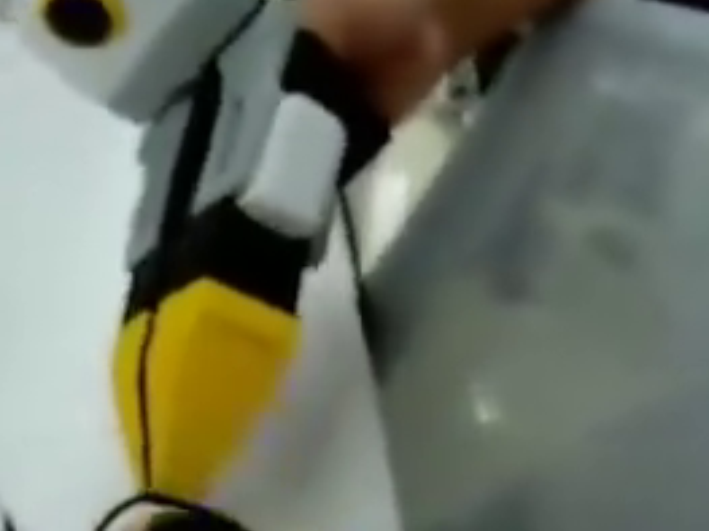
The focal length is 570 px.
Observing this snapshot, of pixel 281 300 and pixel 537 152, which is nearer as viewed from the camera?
pixel 281 300

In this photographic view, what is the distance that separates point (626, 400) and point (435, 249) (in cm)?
12.9

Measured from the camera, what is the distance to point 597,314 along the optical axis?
0.189 meters

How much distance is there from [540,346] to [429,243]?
9.3 cm

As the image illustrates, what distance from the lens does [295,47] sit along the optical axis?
14.4cm

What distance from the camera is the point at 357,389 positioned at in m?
0.223

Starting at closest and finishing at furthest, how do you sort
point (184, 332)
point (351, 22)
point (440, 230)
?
1. point (184, 332)
2. point (351, 22)
3. point (440, 230)

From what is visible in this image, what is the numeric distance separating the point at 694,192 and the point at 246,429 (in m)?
0.162

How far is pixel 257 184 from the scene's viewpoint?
0.415ft

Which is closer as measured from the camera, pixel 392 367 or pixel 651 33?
pixel 651 33

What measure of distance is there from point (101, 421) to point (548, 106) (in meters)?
0.224

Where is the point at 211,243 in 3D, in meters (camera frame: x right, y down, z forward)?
(-0.031, -0.005, 0.124)

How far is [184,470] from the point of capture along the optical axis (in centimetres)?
11.7

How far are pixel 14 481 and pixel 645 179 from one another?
23.4cm

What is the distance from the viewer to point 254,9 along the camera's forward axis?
0.510ft

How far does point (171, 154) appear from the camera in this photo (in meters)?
0.173

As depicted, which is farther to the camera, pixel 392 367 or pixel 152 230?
pixel 392 367

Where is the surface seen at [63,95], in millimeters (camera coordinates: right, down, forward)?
(-330, -205, 587)

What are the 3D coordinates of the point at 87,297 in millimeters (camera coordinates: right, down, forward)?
(-119, 14, 237)

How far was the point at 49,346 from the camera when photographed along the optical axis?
0.662ft

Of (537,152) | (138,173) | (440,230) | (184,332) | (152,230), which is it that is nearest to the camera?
(184,332)

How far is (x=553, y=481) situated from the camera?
17.3 cm

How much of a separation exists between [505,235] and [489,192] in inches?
1.09
